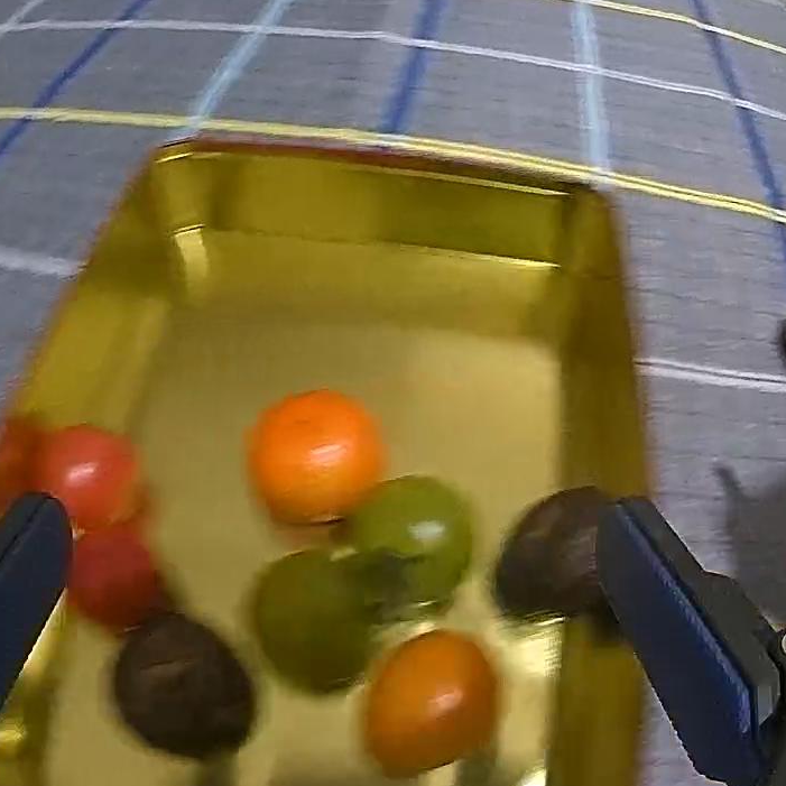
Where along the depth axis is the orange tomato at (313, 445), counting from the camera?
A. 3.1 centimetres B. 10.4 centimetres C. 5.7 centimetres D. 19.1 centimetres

D

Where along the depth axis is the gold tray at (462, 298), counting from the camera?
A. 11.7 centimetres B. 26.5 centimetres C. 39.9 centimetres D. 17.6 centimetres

B

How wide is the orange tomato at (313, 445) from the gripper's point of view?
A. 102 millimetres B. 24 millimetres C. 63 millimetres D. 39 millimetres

D

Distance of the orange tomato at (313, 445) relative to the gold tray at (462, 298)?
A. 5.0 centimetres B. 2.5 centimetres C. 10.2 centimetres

C

